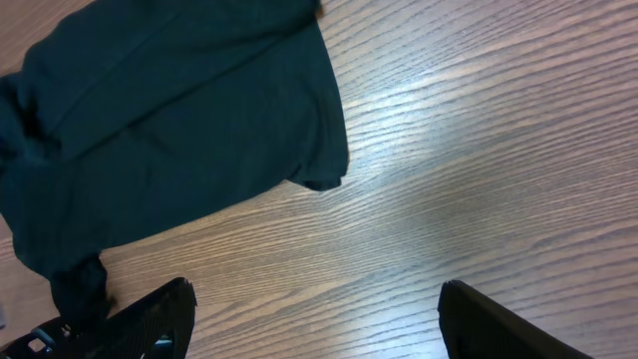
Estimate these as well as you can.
In which lateral direction, left or right, does the black garment located at (x=171, y=103) sit relative to the gripper?

Left

How far is the black garment located at (x=171, y=103) beyond where the jaws currently end, along the gripper axis?

28.4 cm

